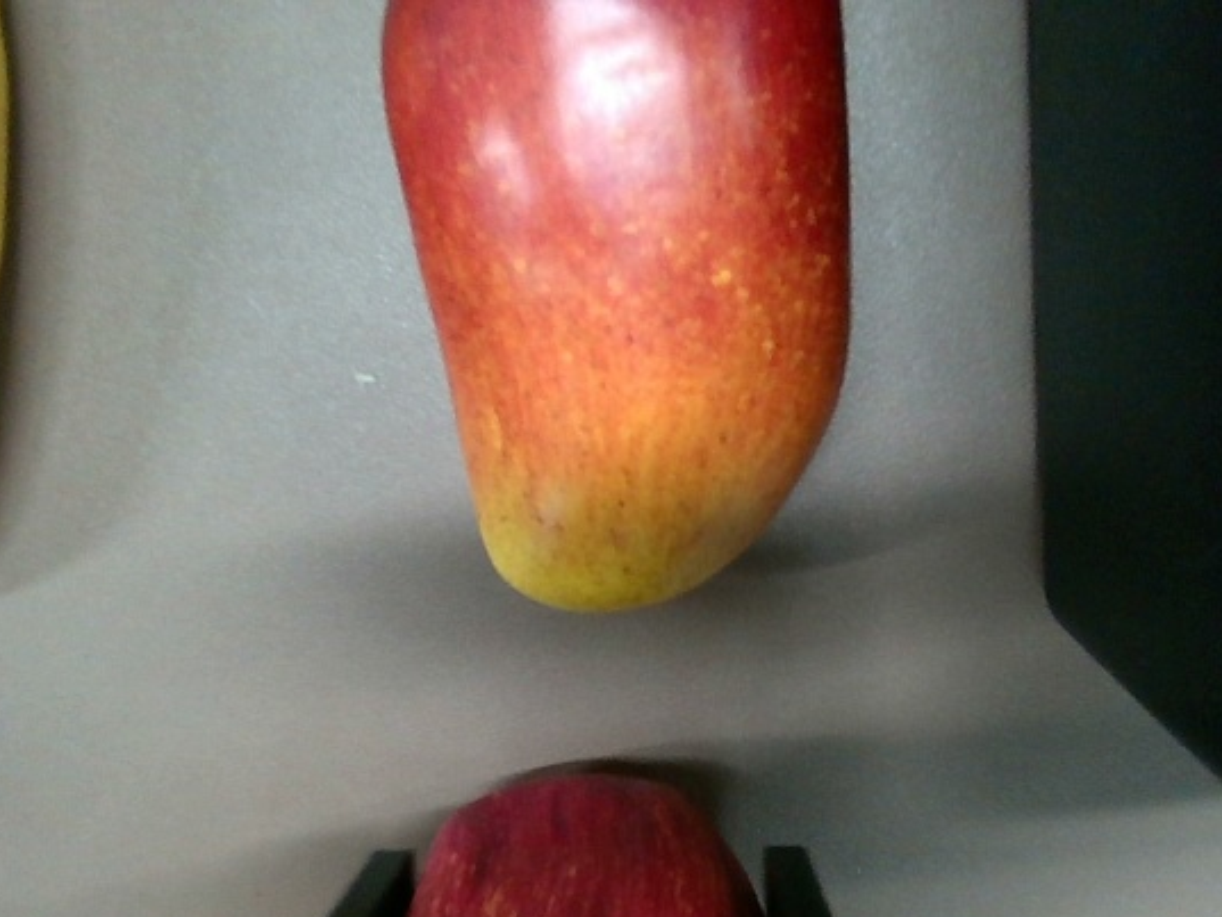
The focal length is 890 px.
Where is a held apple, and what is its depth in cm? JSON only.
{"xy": [629, 299], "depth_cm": 10.7}
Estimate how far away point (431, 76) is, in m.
0.106
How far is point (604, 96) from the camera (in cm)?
10.0
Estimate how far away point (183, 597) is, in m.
0.173
